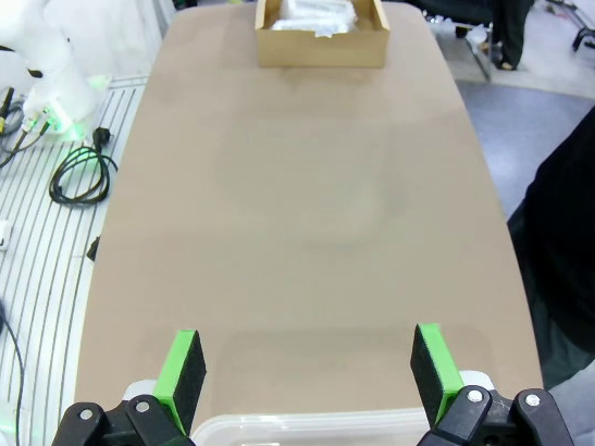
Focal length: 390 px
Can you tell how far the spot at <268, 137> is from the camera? The depth is 62.2 cm.
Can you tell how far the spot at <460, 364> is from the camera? The depth is 43.3 cm.
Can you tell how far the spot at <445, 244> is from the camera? The depth is 52.0 cm.
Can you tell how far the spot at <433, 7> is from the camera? The depth is 184.3 cm.
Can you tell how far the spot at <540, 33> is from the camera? The depth is 249.7 cm.
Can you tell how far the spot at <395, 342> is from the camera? The depth is 45.2 cm.
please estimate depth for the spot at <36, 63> Approximately 66.7 cm.
